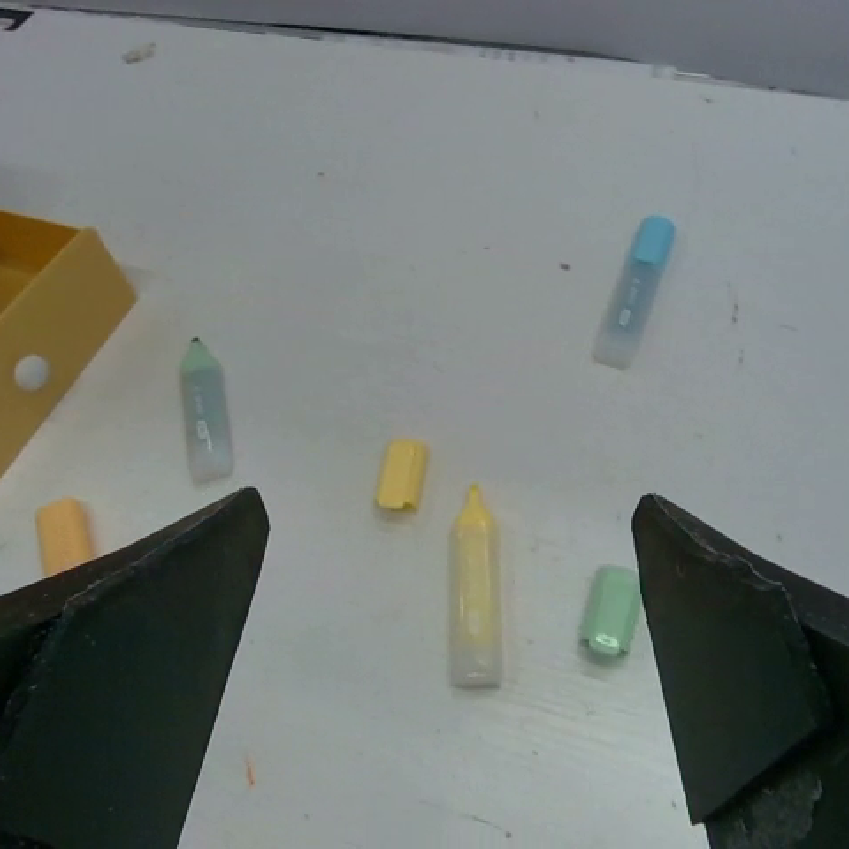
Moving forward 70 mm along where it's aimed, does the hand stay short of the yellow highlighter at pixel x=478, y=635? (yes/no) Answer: no
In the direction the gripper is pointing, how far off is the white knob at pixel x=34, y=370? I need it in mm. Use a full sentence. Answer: The gripper's remaining advance to be level with the white knob at pixel x=34, y=370 is 202 mm.
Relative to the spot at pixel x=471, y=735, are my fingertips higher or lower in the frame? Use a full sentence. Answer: In the frame, the fingertips appear higher than the spot at pixel x=471, y=735.
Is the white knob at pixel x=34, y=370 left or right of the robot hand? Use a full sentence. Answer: Compared with the jaws, the white knob at pixel x=34, y=370 is off to the left.
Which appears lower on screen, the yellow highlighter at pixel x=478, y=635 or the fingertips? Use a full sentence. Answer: The yellow highlighter at pixel x=478, y=635 is lower in the frame.
